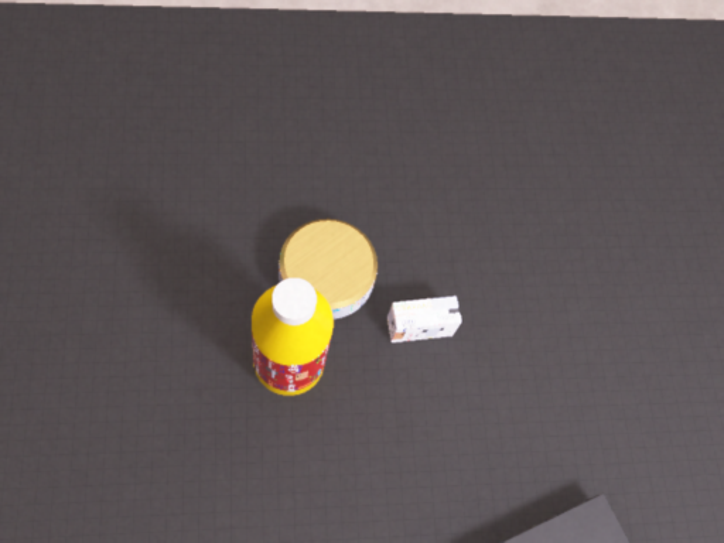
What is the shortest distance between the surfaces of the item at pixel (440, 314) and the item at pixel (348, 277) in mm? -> 24
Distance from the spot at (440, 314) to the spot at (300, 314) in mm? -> 173
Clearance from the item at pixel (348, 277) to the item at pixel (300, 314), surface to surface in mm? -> 13
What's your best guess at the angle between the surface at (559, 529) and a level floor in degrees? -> 0
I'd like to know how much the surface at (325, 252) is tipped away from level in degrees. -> 0
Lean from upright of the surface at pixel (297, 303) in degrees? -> 90
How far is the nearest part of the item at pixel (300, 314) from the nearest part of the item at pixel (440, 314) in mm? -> 61
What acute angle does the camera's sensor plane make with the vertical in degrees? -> 67
